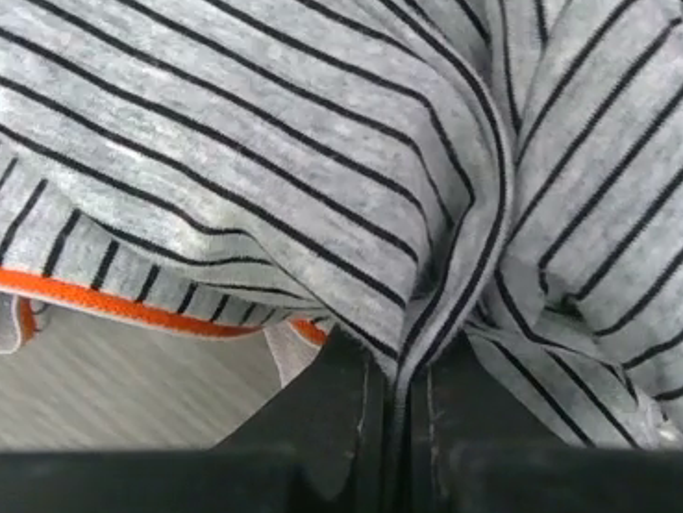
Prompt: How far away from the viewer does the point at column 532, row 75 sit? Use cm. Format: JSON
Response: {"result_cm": 11.3}

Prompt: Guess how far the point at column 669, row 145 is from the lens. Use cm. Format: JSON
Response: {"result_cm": 10.7}

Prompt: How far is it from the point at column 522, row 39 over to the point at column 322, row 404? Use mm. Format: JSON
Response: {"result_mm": 60}

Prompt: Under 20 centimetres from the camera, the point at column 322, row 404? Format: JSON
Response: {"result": true}

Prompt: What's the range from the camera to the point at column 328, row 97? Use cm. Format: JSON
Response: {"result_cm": 11.0}

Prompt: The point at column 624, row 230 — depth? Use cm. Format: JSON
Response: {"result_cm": 10.8}

